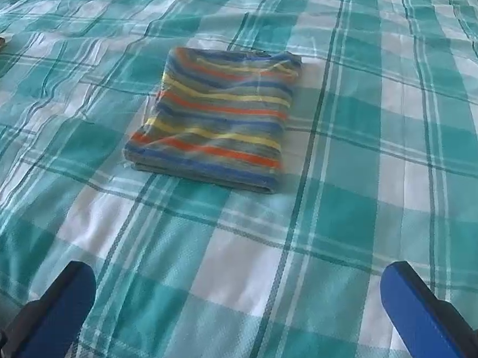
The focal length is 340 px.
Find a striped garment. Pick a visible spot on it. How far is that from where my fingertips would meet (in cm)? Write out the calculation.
Where the fingertips would meet: pixel (238, 259), depth ≈ 12.9 cm
Striped garment: pixel (214, 127), depth ≈ 43.3 cm
Forward = object depth − fingertip depth = 43.3 − 12.9 = 30.4 cm
Right of the fingertips ≈ -2.8 cm
Down from the fingertips ≈ -8.7 cm
Straight-line distance = √(forward² + right² + down²) = √(30.4² + (-2.8)² + (-8.7)²) = 31.7 cm
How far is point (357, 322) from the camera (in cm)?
29.9
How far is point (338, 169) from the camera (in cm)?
41.3
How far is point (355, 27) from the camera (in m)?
0.63
